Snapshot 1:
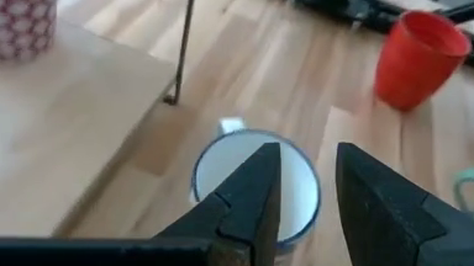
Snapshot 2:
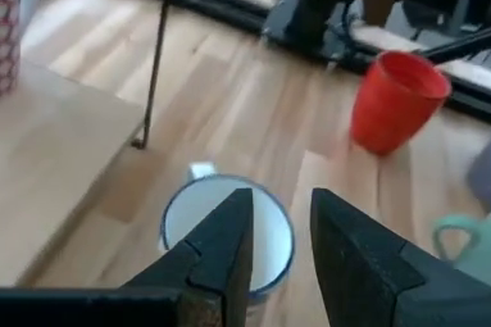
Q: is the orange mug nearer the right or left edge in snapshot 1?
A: Right.
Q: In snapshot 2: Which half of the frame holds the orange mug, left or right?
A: Right.
